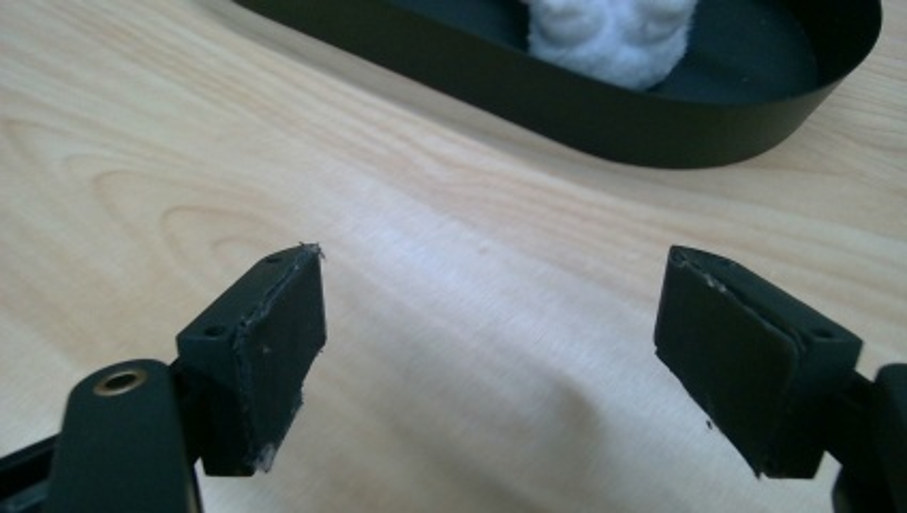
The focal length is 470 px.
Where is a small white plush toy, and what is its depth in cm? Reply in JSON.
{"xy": [615, 39], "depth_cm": 14.6}
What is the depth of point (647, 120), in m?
0.143
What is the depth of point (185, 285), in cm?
13.3
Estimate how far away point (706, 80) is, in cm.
18.2
